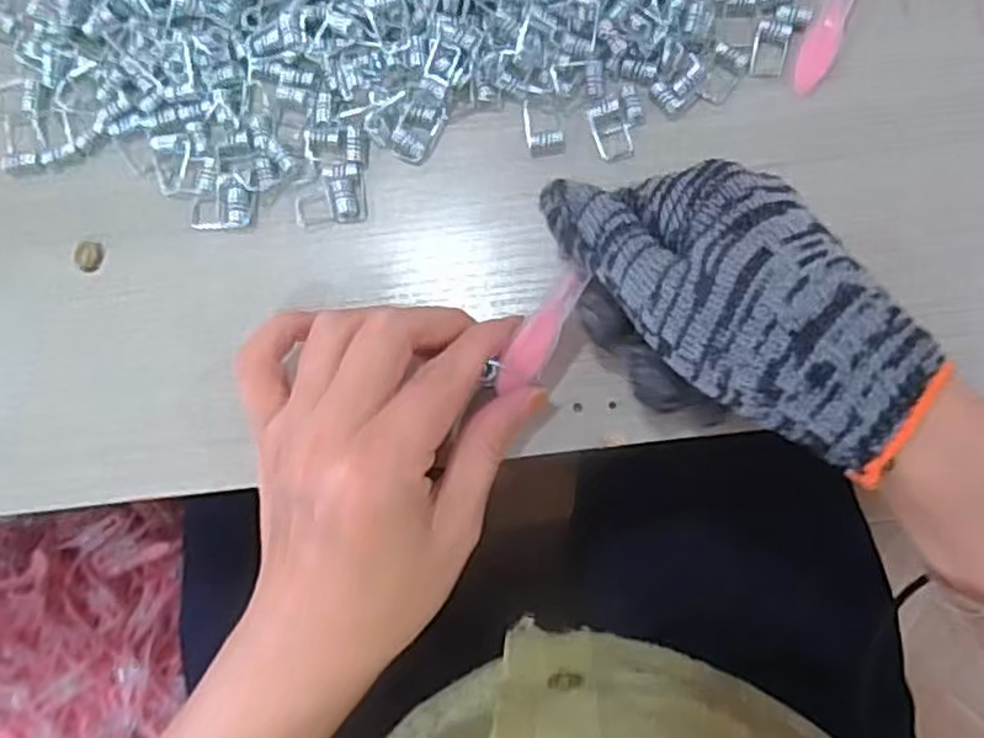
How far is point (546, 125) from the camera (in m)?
0.310
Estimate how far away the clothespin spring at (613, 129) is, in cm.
31.1
